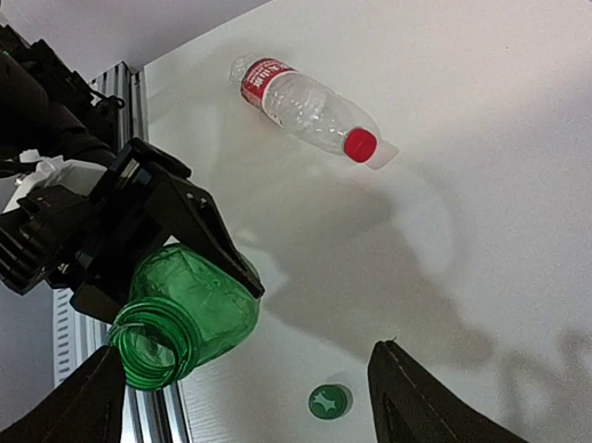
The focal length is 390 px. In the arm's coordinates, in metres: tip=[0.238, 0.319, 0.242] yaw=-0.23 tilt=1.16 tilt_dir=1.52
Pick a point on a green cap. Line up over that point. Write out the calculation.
Green cap: at (329, 402)
Going straight down, the gripper lands at: (360, 406)
Offset right in the image ≈ -0.022 m
Offset up in the image ≈ 0.006 m
Image right, in the arm's axes = (cos(yaw), sin(yaw)) = (cos(-0.23), sin(-0.23)) = (0.974, -0.228)
Image up, in the arm's axes = (-sin(yaw), cos(yaw)) = (0.228, 0.974)
Move = offset right × image right + offset up × image up = -0.022 × (0.974, -0.228) + 0.006 × (0.228, 0.974) = (-0.020, 0.011) m
Target = tip + move = (0.238, 0.319) + (-0.020, 0.011) = (0.218, 0.330) m
Distance to move = √((-0.020)² + 0.011²) = 0.023 m
Lined up to begin with (within 0.02 m)? 0.023 ≥ 0.02, so no
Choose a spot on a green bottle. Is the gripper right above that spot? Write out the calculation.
Green bottle: at (157, 337)
Going straight down, the gripper lands at: (360, 406)
Offset right in the image ≈ -0.033 m
Offset up in the image ≈ 0.013 m
Image right, in the arm's axes = (cos(yaw), sin(yaw)) = (cos(-0.23), sin(-0.23)) = (0.974, -0.228)
Image up, in the arm's axes = (-sin(yaw), cos(yaw)) = (0.228, 0.974)
Move = offset right × image right + offset up × image up = -0.033 × (0.974, -0.228) + 0.013 × (0.228, 0.974) = (-0.029, 0.020) m
Target = tip + move = (0.238, 0.319) + (-0.029, 0.020) = (0.209, 0.339) m
Distance to move = √((-0.029)² + 0.020²) = 0.035 m
Lined up (within 0.02 m)? 0.035 ≥ 0.02, so no
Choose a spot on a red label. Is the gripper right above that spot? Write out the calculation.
Red label: at (258, 77)
Going straight down, the gripper lands at: (360, 406)
Offset right in the image ≈ -0.047 m
Offset up in the image ≈ 0.351 m
Image right, in the arm's axes = (cos(yaw), sin(yaw)) = (cos(-0.23), sin(-0.23)) = (0.974, -0.228)
Image up, in the arm's axes = (-sin(yaw), cos(yaw)) = (0.228, 0.974)
Move = offset right × image right + offset up × image up = -0.047 × (0.974, -0.228) + 0.351 × (0.228, 0.974) = (0.034, 0.353) m
Target = tip + move = (0.238, 0.319) + (0.034, 0.353) = (0.272, 0.672) m
Distance to move = √(0.034² + 0.353²) = 0.355 m
Lined up (within 0.02 m)? 0.355 ≥ 0.02, so no
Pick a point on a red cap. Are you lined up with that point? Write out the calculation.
Red cap: at (360, 143)
Going straight down, the gripper lands at: (360, 406)
Offset right in the image ≈ 0.043 m
Offset up in the image ≈ 0.227 m
Image right, in the arm's axes = (cos(yaw), sin(yaw)) = (cos(-0.23), sin(-0.23)) = (0.974, -0.228)
Image up, in the arm's axes = (-sin(yaw), cos(yaw)) = (0.228, 0.974)
Move = offset right × image right + offset up × image up = 0.043 × (0.974, -0.228) + 0.227 × (0.228, 0.974) = (0.094, 0.211) m
Target = tip + move = (0.238, 0.319) + (0.094, 0.211) = (0.332, 0.530) m
Distance to move = √(0.094² + 0.211²) = 0.231 m
Lined up (within 0.02 m)? 0.231 ≥ 0.02, so no
